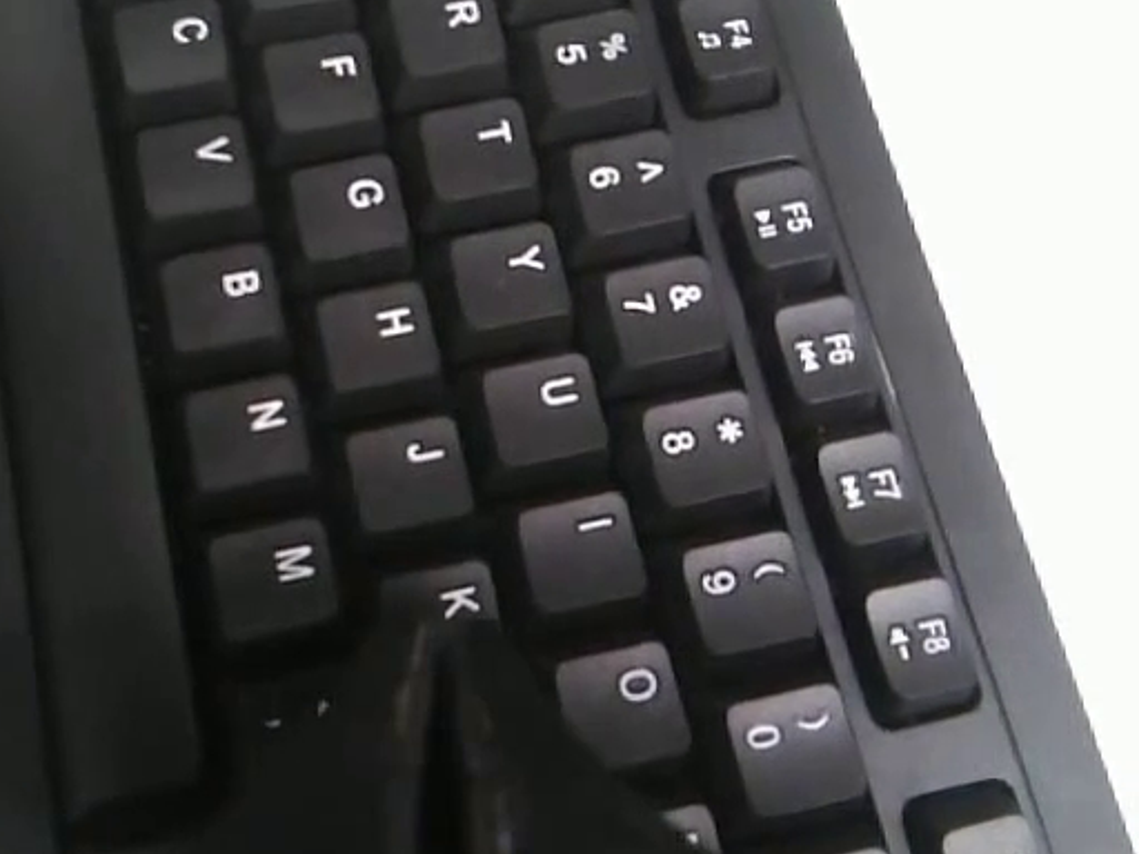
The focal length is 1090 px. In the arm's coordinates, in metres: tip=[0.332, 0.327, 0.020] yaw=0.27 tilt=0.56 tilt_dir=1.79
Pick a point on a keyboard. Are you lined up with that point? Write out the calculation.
Keyboard: at (301, 294)
Spot straight below the gripper: (432, 749)
Gap right in the picture ~ -0.018 m
Gap up in the picture ~ 0.058 m
Picture right, in the arm's axes = (cos(yaw), sin(yaw)) = (cos(0.27), sin(0.27)) = (0.964, 0.267)
Picture up, in the arm's axes = (-sin(yaw), cos(yaw)) = (-0.267, 0.964)
Move = gap right * picture right + gap up * picture up = -0.018 * (0.964, 0.267) + 0.058 * (-0.267, 0.964) = (-0.033, 0.051) m
New position = tip + move = (0.332, 0.327) + (-0.033, 0.051) = (0.299, 0.378) m
Length of the move = sqrt((-0.033)**2 + 0.051**2) = 0.061 m
Lined up (within 0.02 m)? 0.061 >= 0.02, so no
